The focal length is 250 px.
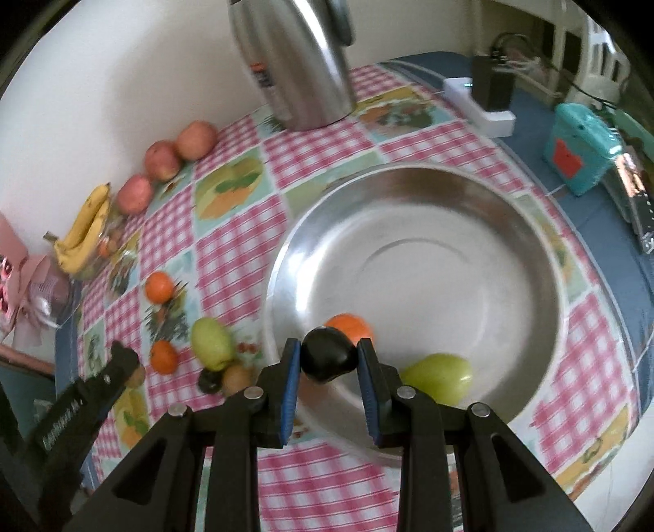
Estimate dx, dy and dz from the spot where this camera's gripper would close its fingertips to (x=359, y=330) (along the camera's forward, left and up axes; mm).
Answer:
(37, -21, 3)

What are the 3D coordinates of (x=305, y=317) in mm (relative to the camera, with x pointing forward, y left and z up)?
(204, 16, -29)

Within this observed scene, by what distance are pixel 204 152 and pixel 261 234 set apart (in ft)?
0.775

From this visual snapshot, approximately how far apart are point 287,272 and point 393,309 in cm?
9.0

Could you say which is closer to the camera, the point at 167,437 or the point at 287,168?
the point at 167,437

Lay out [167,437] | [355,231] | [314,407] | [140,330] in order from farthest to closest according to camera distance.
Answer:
[140,330], [355,231], [314,407], [167,437]

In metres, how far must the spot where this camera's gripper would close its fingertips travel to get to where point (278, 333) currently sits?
0.065

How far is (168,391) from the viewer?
0.224m

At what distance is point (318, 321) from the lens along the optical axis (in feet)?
0.666

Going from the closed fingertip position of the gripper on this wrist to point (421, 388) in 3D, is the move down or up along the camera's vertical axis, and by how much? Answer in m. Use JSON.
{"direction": "down", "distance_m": 0.030}

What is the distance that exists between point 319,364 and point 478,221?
180 mm

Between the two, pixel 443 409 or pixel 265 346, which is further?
pixel 265 346

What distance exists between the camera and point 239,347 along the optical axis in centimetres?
21.8

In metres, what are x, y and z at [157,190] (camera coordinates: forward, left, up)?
(0.382, 0.325, 0.175)

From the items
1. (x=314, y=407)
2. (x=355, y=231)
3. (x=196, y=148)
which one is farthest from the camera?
(x=196, y=148)

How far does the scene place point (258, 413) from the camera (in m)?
0.070

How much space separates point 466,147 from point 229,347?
0.319m

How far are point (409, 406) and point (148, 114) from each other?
528 millimetres

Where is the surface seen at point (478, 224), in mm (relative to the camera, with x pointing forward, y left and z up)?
(186, -134, 50)

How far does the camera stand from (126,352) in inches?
5.18

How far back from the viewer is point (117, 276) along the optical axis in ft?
1.067

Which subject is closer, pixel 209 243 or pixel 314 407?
pixel 314 407

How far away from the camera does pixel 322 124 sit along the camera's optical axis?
0.953ft

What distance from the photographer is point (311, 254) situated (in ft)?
0.703

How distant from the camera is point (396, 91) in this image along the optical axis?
28.8 cm

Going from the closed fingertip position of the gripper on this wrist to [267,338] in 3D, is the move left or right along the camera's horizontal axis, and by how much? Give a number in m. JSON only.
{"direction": "left", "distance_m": 0.043}

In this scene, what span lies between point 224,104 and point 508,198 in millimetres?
458
